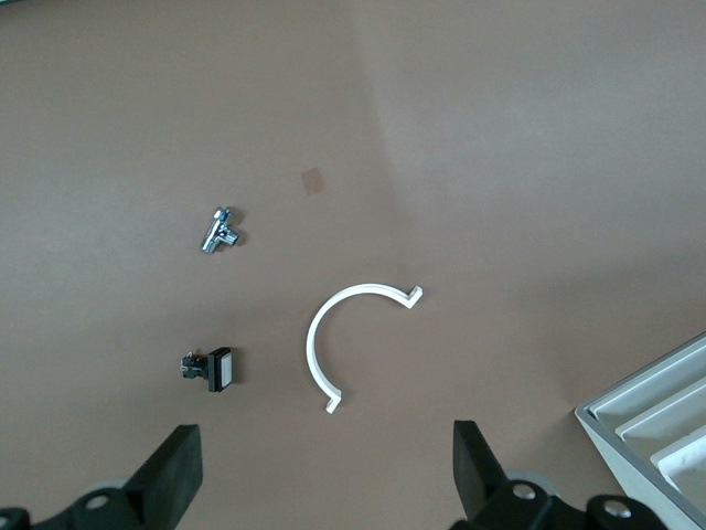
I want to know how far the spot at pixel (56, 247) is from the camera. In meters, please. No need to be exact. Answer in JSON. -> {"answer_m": 0.54}
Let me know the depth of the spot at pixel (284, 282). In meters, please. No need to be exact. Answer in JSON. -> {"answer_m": 0.55}
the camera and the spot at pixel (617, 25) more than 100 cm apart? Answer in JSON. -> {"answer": false}
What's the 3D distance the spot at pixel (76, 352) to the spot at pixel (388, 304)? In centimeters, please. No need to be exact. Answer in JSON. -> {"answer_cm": 42}
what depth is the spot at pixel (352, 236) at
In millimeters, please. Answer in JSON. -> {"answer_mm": 539}
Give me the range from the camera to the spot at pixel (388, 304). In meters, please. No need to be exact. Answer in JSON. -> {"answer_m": 0.55}
